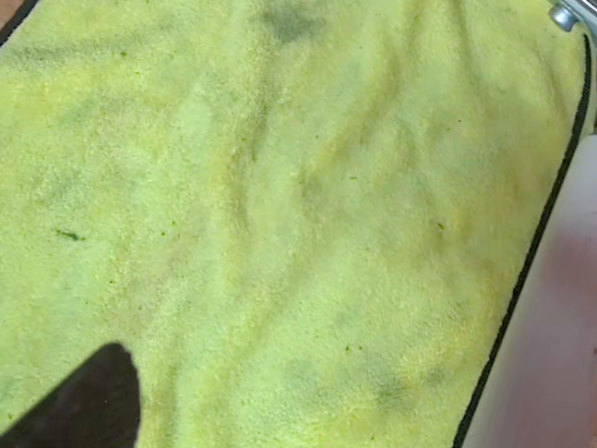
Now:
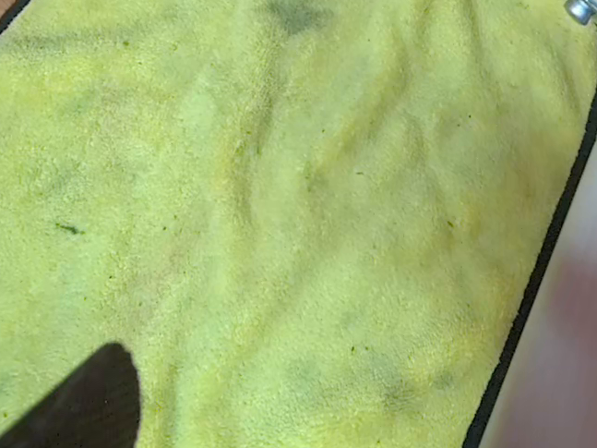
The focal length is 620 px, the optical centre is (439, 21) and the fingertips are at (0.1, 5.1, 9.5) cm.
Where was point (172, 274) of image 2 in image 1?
[170, 278]
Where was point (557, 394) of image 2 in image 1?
[536, 390]
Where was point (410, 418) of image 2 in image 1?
[402, 415]
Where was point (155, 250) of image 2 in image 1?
[154, 255]
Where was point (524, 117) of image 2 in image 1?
[513, 121]
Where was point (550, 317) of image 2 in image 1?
[532, 315]
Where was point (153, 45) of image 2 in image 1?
[150, 55]
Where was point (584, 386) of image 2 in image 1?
[563, 381]
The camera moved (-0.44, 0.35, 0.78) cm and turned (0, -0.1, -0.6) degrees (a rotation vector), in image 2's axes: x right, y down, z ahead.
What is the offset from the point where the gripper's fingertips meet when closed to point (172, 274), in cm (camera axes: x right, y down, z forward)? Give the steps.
In image 1: (170, 278)
Lens distortion: small
Without the rotation = (170, 278) rotated by (0, 0.1, 0.6) degrees = (169, 275)
Parallax in x = 169 - 172 = -3 px, too small to triangulate
Estimated depth ≈ 27.1 cm
Right of the camera ≈ -11.7 cm
Down from the camera ≈ 10.3 cm
Offset = (right, down, depth) - fingertips = (-11.7, 10.3, 27.1) - (0.1, 5.1, 9.5) = (-11.8, 5.2, 17.6) cm
Between the fingers? no
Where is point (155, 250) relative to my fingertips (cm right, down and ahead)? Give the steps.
In image 1: (154, 255)
Lens distortion: small
Without the rotation = (154, 255) rotated by (0, 0.1, 0.6) degrees = (153, 252)
Parallax in x = 153 - 155 = -2 px, too small to triangulate
Estimated depth ≈ 27.4 cm
Right of the camera ≈ -12.6 cm
Down from the camera ≈ 9.5 cm
Offset = (right, down, depth) - fingertips = (-12.6, 9.5, 27.4) - (0.1, 5.1, 9.5) = (-12.7, 4.4, 17.9) cm
Between the fingers? no
